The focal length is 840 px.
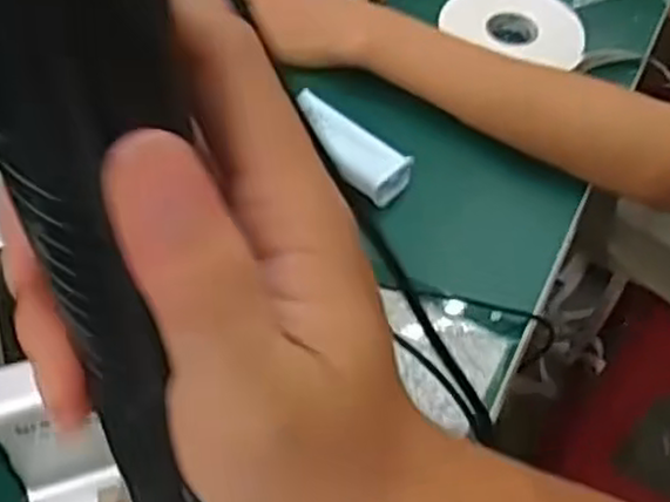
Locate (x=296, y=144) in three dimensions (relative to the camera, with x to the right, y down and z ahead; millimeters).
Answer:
(-8, -22, 177)

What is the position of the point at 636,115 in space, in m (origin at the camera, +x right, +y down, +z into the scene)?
(0.202, -0.091, 0.560)

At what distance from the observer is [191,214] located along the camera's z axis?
14.8 cm

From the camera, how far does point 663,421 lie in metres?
1.346

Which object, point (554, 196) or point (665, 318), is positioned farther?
point (665, 318)

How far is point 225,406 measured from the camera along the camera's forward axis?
16.3 centimetres

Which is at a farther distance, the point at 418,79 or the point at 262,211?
the point at 418,79

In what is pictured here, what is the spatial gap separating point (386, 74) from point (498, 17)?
119 mm

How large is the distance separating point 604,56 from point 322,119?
0.240 m

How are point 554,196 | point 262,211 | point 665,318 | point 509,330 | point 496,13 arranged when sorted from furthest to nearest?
1. point 665,318
2. point 496,13
3. point 554,196
4. point 509,330
5. point 262,211

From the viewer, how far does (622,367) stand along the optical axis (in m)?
1.094

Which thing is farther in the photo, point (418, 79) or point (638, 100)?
point (418, 79)

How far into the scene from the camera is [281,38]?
0.639m

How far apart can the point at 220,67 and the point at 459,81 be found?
476 mm

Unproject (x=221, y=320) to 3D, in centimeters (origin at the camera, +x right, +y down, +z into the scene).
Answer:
(-2.1, 1.3, 15.6)

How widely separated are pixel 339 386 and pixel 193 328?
0.035 meters

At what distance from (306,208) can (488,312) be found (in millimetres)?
370

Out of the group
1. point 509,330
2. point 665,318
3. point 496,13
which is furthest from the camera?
point 665,318

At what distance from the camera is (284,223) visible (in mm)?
174

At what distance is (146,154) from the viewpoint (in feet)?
0.464

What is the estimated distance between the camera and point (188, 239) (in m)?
0.149

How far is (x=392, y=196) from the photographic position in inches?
22.85

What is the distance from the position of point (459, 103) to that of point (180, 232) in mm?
503
